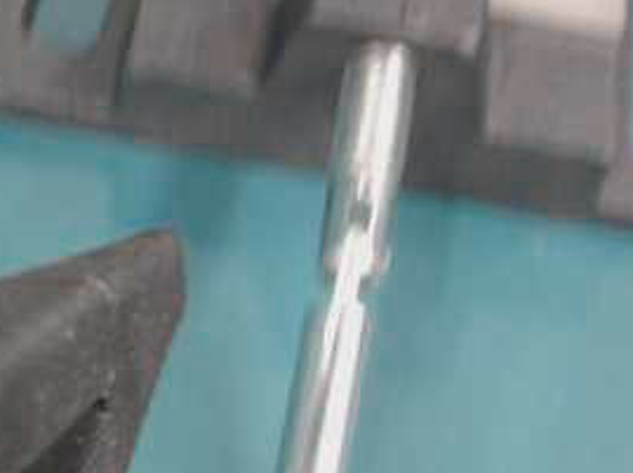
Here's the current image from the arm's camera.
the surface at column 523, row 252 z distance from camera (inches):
12.3
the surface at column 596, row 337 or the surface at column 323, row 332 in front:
surface at column 323, row 332
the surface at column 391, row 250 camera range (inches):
12.1
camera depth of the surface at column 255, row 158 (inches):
12.2
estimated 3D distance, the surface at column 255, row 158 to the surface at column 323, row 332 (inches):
2.6
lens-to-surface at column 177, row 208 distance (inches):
12.0
